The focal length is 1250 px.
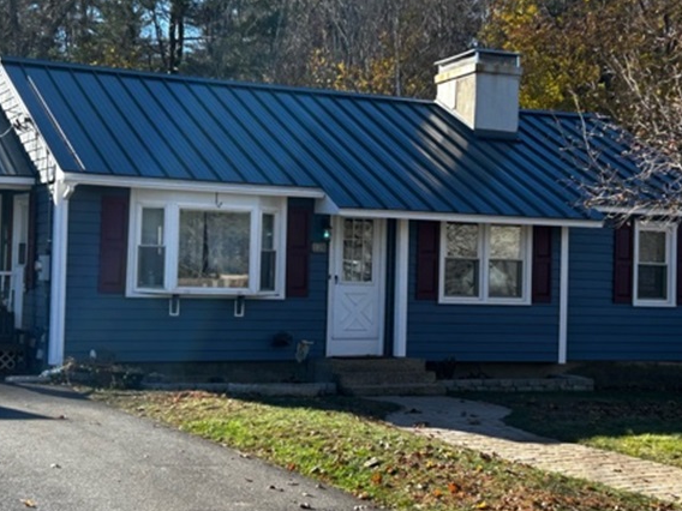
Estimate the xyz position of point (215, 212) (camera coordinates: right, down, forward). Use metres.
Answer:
(-1.75, -0.59, 17.30)

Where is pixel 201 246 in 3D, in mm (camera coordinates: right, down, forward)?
(-1944, -125, 17274)

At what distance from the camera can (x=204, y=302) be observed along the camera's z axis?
17.3m

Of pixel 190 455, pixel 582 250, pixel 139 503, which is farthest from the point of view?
pixel 582 250

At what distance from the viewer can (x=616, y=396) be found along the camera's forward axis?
61.1 ft

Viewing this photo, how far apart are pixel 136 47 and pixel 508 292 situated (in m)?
19.9

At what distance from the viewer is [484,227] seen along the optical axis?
62.8ft

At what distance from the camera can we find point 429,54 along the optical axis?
3588 centimetres

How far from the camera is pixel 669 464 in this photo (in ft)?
39.7

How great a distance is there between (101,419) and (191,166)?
512cm

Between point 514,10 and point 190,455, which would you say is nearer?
point 190,455

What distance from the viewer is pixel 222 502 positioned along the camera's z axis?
9165mm

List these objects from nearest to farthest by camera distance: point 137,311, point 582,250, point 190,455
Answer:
point 190,455 < point 137,311 < point 582,250

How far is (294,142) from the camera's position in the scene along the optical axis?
62.5 ft

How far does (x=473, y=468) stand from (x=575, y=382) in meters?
8.98

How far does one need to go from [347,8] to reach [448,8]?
10.6 feet

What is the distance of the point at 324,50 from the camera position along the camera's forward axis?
3681cm

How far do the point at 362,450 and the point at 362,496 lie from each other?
147 centimetres

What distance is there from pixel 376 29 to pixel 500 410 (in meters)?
22.7

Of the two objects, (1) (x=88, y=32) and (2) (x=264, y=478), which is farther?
(1) (x=88, y=32)

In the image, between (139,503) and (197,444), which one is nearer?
(139,503)

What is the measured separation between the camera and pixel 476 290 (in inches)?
752

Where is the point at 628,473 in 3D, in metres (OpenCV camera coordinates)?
(2.63, 1.99, 11.47)
